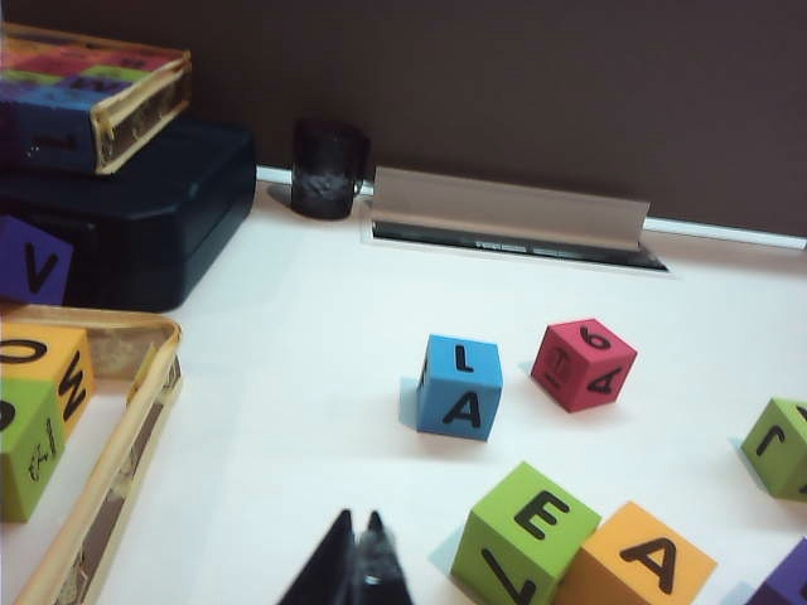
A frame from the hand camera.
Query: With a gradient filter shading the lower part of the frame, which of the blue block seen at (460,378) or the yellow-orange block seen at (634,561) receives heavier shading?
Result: the yellow-orange block
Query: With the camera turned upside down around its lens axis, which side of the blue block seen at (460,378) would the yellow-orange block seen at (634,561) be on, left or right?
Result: left
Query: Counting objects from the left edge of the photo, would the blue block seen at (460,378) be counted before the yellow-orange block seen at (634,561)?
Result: yes
